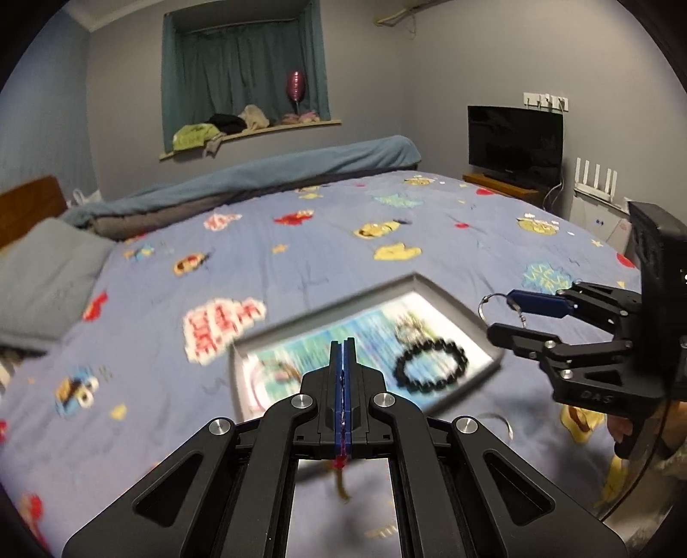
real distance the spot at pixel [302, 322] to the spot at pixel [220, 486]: 30.8 cm
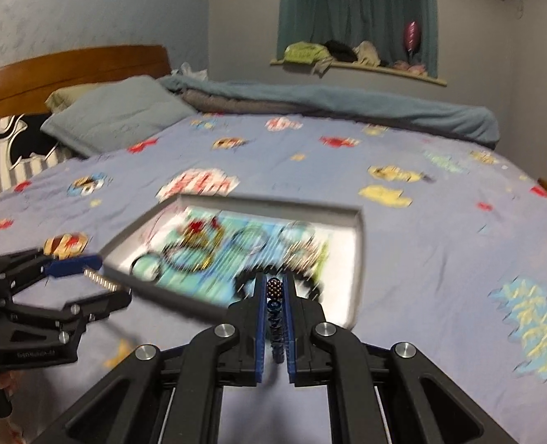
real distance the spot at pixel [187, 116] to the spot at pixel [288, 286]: 122.1 cm
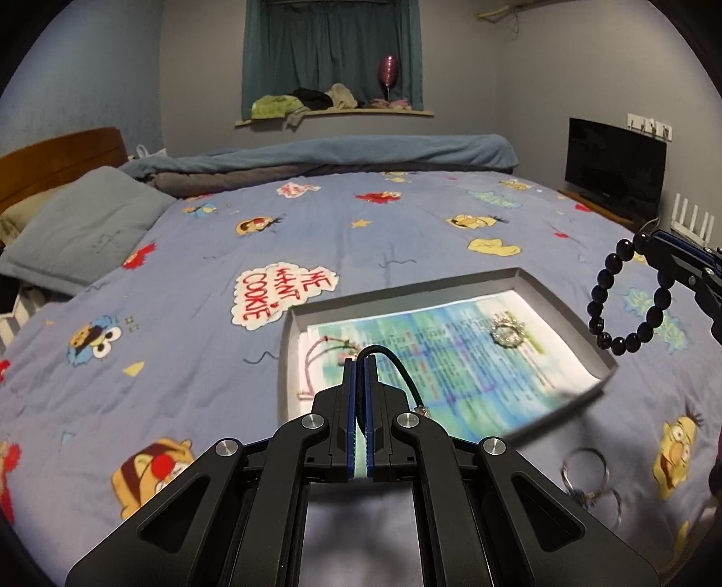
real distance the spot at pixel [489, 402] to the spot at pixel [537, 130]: 224.6 cm
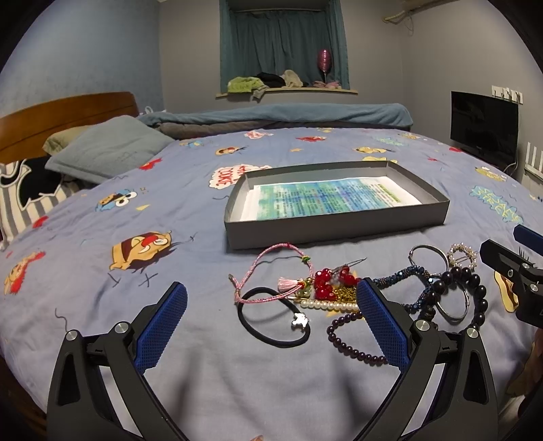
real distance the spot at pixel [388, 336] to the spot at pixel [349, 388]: 7.3 cm
